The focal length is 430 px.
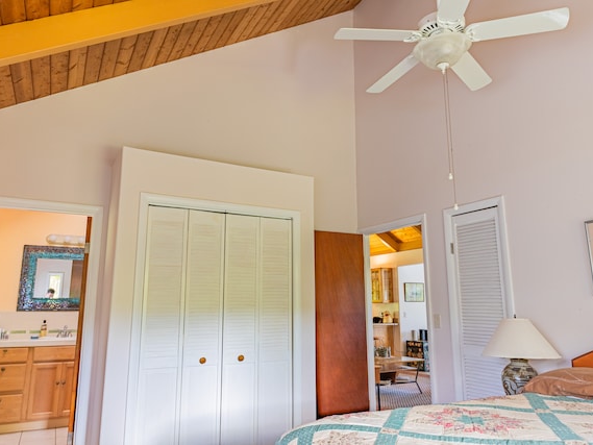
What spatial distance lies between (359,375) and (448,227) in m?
1.74

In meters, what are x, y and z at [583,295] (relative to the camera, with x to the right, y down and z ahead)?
(1.75, 0.45, 2.61)

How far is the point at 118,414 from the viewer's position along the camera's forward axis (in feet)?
9.70

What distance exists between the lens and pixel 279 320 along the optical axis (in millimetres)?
3729

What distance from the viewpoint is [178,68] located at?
397 centimetres

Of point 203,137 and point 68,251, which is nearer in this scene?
point 203,137

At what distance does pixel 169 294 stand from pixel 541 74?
3.12 metres

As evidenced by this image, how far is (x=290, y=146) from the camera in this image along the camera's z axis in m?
4.46

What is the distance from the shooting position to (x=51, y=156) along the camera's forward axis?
3416 mm

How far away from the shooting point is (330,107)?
4.79 meters

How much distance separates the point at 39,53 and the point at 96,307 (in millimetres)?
1927

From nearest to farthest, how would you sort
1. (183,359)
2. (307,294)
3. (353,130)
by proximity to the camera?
(183,359) < (307,294) < (353,130)

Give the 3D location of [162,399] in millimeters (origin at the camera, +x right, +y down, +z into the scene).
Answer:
(-977, 1288, 3129)

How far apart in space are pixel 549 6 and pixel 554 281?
1883 mm

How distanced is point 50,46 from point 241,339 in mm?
2410

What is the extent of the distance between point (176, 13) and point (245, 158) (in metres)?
1.70

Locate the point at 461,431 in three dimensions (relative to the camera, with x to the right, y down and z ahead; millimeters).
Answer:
(592, 753, 1541)

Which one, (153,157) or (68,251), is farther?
(68,251)

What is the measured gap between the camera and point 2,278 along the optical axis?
5221mm

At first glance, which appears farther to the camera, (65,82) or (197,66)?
(197,66)

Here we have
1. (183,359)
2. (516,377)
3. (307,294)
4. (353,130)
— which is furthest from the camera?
(353,130)

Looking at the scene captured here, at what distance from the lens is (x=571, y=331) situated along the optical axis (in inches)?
104

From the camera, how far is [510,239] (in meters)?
3.08
